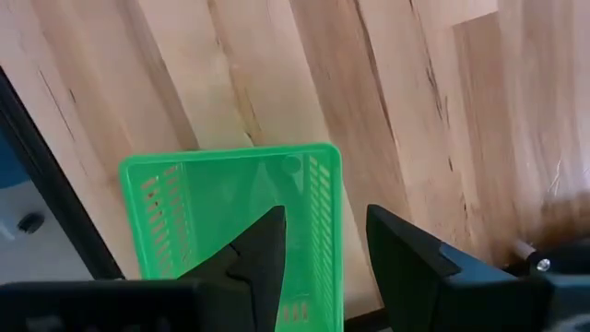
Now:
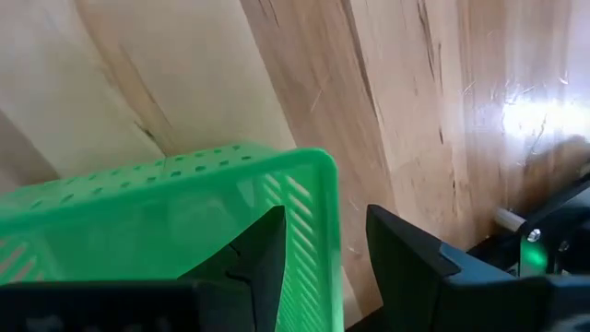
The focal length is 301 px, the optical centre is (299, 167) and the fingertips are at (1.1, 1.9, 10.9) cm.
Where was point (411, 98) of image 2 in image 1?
[423, 133]
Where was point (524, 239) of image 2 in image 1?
[533, 266]
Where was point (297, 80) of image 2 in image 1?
[339, 114]
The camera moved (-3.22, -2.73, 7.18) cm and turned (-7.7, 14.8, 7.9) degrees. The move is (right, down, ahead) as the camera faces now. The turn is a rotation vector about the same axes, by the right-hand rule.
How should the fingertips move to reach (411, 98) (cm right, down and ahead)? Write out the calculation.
Same point in image 1: (423, 133)
Lens distortion: small
With the camera's turn undone = (423, 133) rotated by (7.7, -14.8, -7.9) degrees = (333, 84)
Parallax in x = 333 − 411 = -78 px
Pixels from centre = 333 − 299 = 34 px
Depth = (focal length × move right − pixels from centre × move ahead) ÷ parallax = (301 × (-3.22) − 34 × 7.18) ÷ (-78) = (-969.22 − 244.12) ÷ (-78) = -1213.34 ÷ (-78) = 15.6 cm
Right of the camera = (x − centre x) × depth ÷ focal length = (411 − 299) × 15.6 ÷ 301 = 5.8 cm
Down from the camera = (y − centre y) × depth ÷ focal length = (98 − 167) × 15.6 ÷ 301 = -3.6 cm
Offset = (right, down, depth) − fingertips = (5.8, -3.6, 15.6) − (1.1, 1.9, 10.9) = (4.7, -5.5, 4.7) cm
Is that point where the fingertips would close? no
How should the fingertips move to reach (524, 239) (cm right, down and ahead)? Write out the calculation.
Same point in image 1: (533, 266)
Lens distortion: small
With the camera's turn undone = (533, 266) rotated by (7.7, -14.8, -7.9) degrees = (430, 190)
Parallax in x = 430 − 524 = -94 px
Pixels from centre = 430 − 299 = 131 px
Depth = (focal length × move right − pixels from centre × move ahead) ÷ parallax = (301 × (-3.22) − 131 × 7.18) ÷ (-94) = (-969.22 − 940.58) ÷ (-94) = -1909.8 ÷ (-94) = 20.3 cm
Right of the camera ≈ 15.4 cm
Down from the camera ≈ 4.9 cm
Offset = (right, down, depth) − fingertips = (15.4, 4.9, 20.3) − (1.1, 1.9, 10.9) = (14.3, 3.0, 9.4) cm
Is that point where the fingertips would close? no
